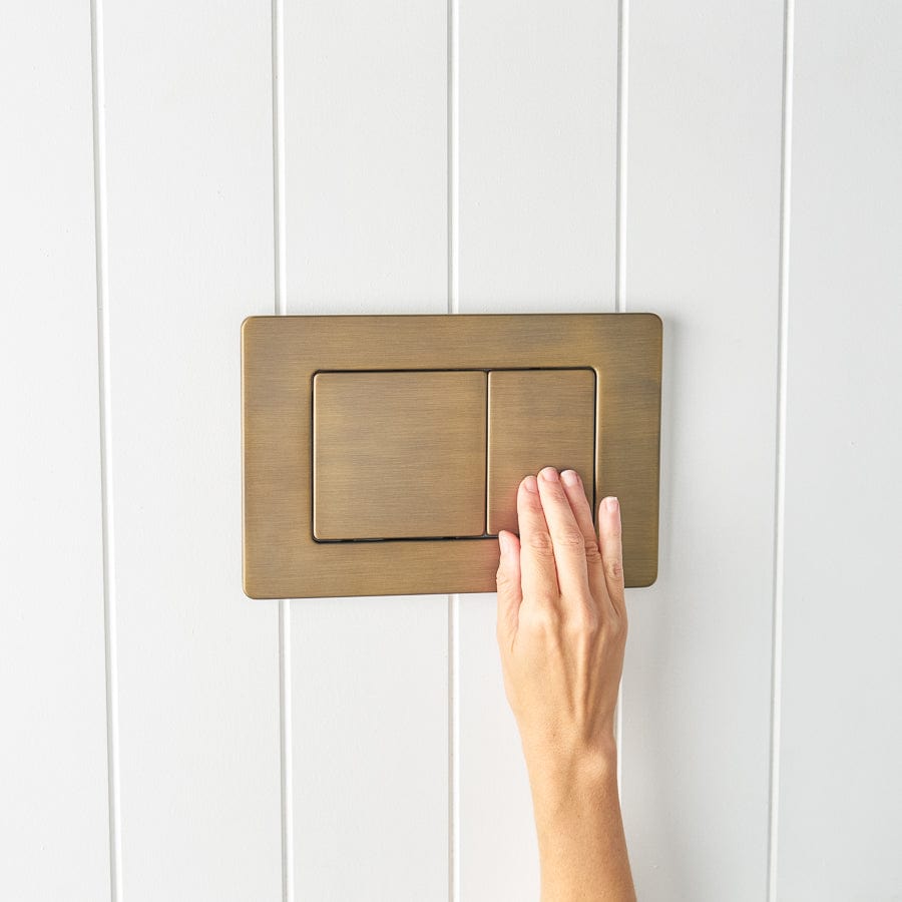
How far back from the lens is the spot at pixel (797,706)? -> 37.9 inches
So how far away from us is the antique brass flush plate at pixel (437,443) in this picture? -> 35.7 inches
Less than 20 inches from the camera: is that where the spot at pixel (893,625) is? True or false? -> False
